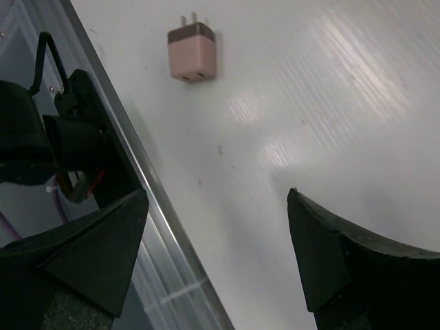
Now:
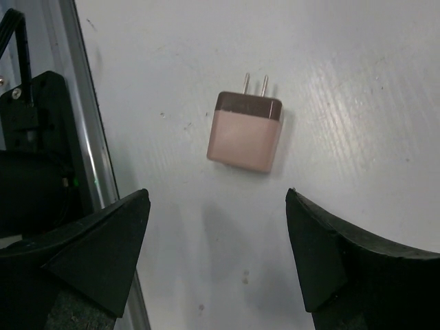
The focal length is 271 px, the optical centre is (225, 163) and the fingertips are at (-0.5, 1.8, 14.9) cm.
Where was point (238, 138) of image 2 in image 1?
[185, 55]
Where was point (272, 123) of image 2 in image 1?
[202, 37]
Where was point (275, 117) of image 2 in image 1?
[202, 33]
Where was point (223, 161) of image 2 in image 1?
[182, 75]
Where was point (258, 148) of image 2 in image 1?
[197, 56]
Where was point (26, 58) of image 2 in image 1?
[60, 63]
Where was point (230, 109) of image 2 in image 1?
[176, 40]
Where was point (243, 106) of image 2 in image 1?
[182, 34]
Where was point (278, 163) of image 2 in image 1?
[220, 68]
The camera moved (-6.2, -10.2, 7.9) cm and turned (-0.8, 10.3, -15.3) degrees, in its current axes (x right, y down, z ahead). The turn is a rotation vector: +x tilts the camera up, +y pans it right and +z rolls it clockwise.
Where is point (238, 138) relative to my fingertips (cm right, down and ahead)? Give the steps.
Same point in image 1: (185, 55)
Lens distortion: small
With the camera's turn undone = (185, 55) rotated by (0.8, -10.3, 15.3) degrees = (166, 33)
Parallax in y = 33 − 138 = -105 px
Pixels from centre = 33 − 163 = -130 px
Depth = (focal length × move down − pixels from centre × move ahead) / parallax = (271 × (-10.2) − (-130) × 7.9) / (-105) = (-2764.2 − (-1027)) / (-105) = -1737.2 / (-105) = 16.5 cm
Right of the camera = (x − centre x) × depth / focal length = (238 − 225) × 16.5 / 271 = 0.8 cm
Down from the camera = (y − centre y) × depth / focal length = (138 − 163) × 16.5 / 271 = -1.5 cm
From the fingertips = (right, down, depth) − fingertips = (0.8, -1.5, 16.5) − (-0.5, 1.8, 14.9) = (1.3, -3.3, 1.6) cm
Between the fingers? no
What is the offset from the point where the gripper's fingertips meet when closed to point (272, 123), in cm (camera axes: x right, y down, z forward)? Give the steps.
Same point in image 1: (202, 37)
Lens distortion: small
With the camera's turn undone = (202, 37) rotated by (0.8, -10.3, 15.3) degrees = (188, 22)
Parallax in y = 22 − 123 = -101 px
Pixels from centre = 22 − 163 = -141 px
Depth = (focal length × move down − pixels from centre × move ahead) / parallax = (271 × (-10.2) − (-141) × 7.9) / (-101) = (-2764.2 − (-1113.9)) / (-101) = -1650.3 / (-101) = 16.3 cm
Right of the camera = (x − centre x) × depth / focal length = (272 − 225) × 16.3 / 271 = 2.8 cm
Down from the camera = (y − centre y) × depth / focal length = (123 − 163) × 16.3 / 271 = -2.4 cm
From the fingertips = (right, down, depth) − fingertips = (2.8, -2.4, 16.3) − (-0.5, 1.8, 14.9) = (3.3, -4.2, 1.4) cm
Between the fingers? no
